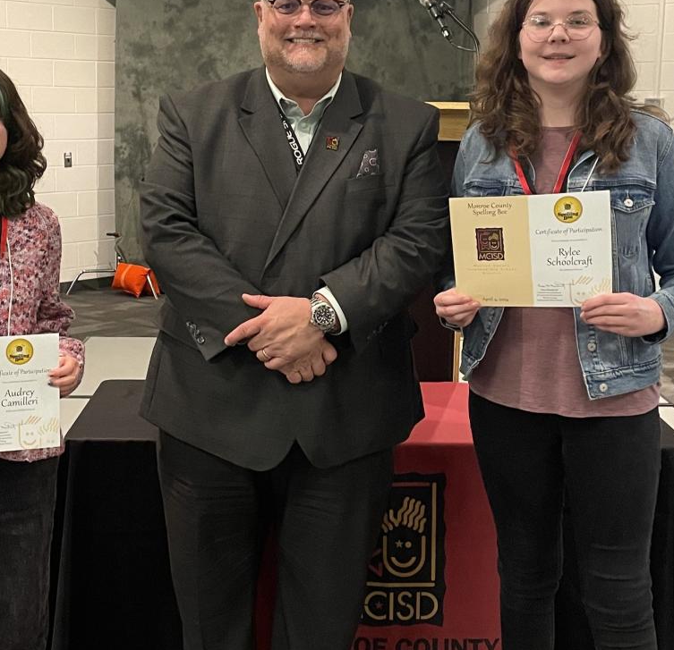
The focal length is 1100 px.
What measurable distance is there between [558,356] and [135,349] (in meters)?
2.67

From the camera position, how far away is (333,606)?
2025mm

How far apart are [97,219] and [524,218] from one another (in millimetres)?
7530

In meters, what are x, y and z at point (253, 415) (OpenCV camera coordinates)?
(-0.15, 0.16, 1.91)

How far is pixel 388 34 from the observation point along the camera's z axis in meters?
8.65

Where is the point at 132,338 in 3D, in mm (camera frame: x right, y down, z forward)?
(-844, 56, 4497)

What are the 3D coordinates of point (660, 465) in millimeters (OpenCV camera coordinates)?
(578, 252, 1961)

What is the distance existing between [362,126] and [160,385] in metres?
0.59

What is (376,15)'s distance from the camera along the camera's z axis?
8.63 m

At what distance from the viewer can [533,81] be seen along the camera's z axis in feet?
6.06

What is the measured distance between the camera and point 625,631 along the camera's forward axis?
1826mm

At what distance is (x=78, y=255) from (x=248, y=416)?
23.5ft

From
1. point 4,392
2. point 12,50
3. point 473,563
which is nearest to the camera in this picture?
point 4,392

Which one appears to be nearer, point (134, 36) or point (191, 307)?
point (191, 307)

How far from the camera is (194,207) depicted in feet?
6.36

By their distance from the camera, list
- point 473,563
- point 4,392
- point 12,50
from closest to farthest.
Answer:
point 4,392, point 473,563, point 12,50

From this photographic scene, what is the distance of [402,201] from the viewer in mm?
1945

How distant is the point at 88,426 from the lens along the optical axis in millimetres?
2381

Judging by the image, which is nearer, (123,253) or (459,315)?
(459,315)

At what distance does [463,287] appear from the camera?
1.82 meters

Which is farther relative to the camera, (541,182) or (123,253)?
(123,253)

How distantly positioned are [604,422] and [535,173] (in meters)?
0.43

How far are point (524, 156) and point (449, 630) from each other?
1.08 meters
